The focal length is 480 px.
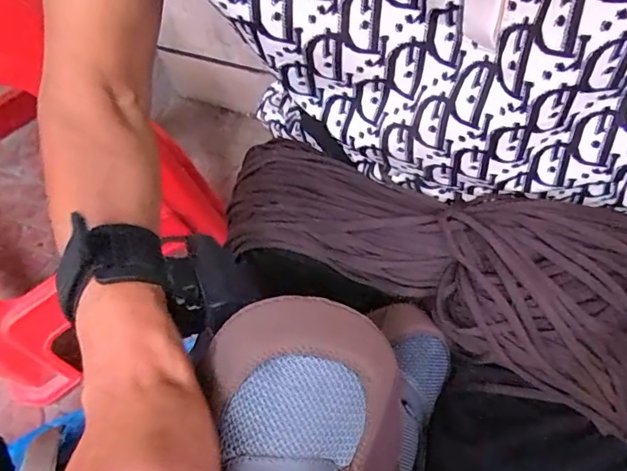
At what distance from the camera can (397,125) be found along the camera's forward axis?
265 millimetres

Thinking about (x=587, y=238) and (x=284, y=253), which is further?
(x=284, y=253)

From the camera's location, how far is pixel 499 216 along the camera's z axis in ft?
1.014

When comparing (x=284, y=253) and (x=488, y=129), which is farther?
(x=284, y=253)

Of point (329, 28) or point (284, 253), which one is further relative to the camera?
point (284, 253)

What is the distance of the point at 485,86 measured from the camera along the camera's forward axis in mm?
224

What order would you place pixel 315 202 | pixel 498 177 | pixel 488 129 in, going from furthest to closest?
1. pixel 315 202
2. pixel 498 177
3. pixel 488 129

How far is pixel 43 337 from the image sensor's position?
2.135 feet

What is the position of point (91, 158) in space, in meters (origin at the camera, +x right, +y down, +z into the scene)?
(-0.114, -0.040, 0.272)

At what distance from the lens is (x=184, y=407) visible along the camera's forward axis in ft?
0.631

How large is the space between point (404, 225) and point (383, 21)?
12.8cm

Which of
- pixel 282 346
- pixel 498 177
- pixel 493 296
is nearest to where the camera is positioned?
pixel 282 346

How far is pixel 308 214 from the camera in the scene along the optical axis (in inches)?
14.23

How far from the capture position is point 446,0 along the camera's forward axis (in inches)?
8.64

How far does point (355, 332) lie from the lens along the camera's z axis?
22.1cm

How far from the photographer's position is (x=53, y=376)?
28.20 inches

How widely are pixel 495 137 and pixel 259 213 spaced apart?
0.208 m

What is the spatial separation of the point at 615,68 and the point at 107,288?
24.0 centimetres

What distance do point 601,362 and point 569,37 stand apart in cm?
20.9

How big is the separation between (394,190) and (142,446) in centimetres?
23.4

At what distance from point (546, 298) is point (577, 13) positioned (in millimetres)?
172

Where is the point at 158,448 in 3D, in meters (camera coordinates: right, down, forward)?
(-0.053, 0.074, 0.170)

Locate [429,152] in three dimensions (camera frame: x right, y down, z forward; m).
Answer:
(0.066, -0.046, 0.265)
